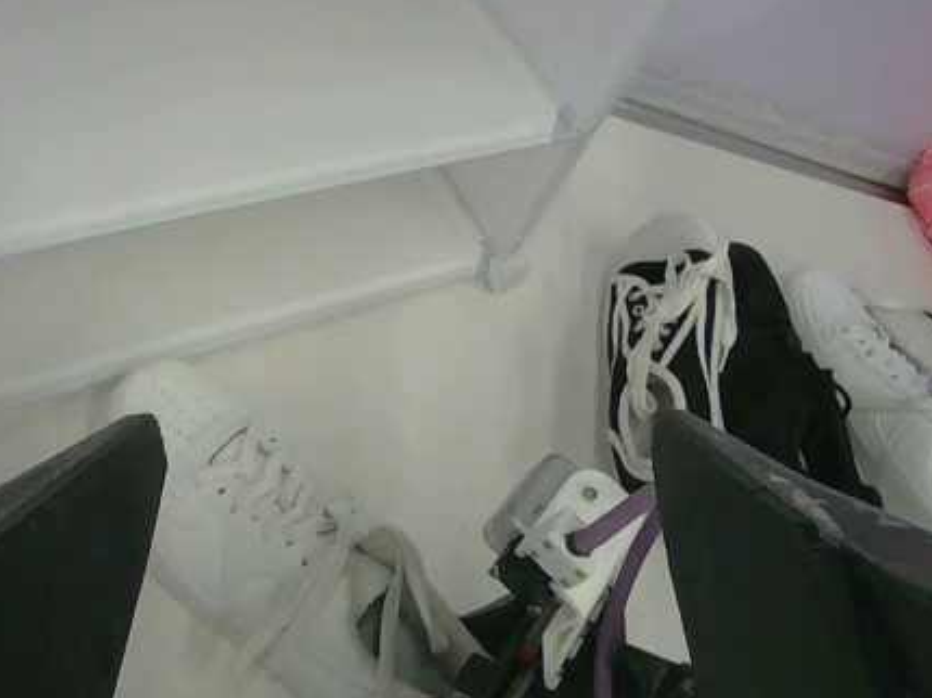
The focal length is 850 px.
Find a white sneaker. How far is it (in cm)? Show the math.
Location: (269, 551)
Edges: (216, 627), (337, 489)
Size in the image = sqrt((337 - 216)^2 + (627 - 489)^2) = 184 px
Actual size: about 9.8 cm
Depth = focal length * actual size / size in the image = 850 * 9.8 / 184 = 45.3 cm
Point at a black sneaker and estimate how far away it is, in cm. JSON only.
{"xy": [703, 343], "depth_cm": 57.8}
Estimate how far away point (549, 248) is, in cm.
69.7
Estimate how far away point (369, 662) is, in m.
0.41
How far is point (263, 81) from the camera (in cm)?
48.1
